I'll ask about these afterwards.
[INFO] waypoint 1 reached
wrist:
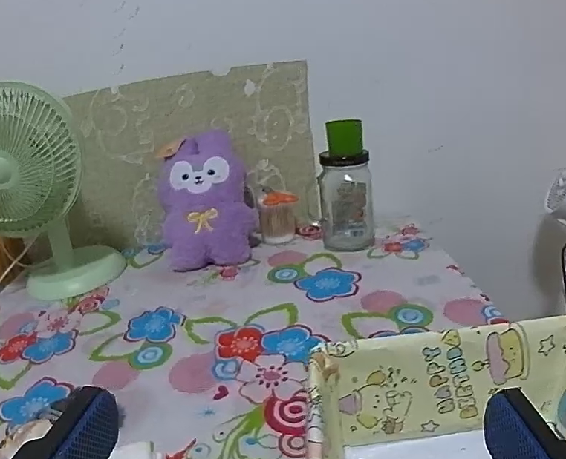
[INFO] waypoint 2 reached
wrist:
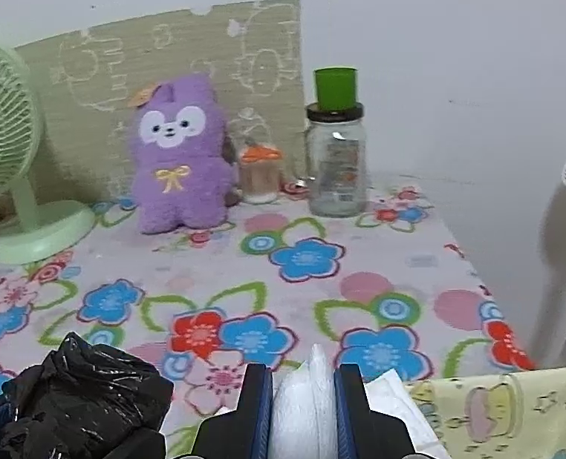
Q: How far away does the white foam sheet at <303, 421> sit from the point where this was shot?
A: roughly 0.103 m
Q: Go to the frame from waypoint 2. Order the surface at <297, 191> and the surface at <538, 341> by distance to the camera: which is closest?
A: the surface at <297, 191>
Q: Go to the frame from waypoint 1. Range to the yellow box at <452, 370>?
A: roughly 0.271 m
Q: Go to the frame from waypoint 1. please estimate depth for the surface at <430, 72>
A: roughly 0.721 m
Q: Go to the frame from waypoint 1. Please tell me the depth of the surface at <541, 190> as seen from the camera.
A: roughly 0.796 m
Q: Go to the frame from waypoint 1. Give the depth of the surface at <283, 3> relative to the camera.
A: roughly 0.676 m
